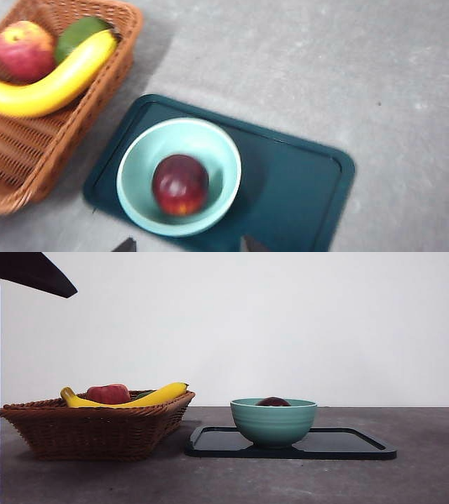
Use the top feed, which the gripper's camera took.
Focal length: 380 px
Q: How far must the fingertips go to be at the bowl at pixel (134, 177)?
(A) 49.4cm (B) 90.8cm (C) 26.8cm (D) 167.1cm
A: (C)
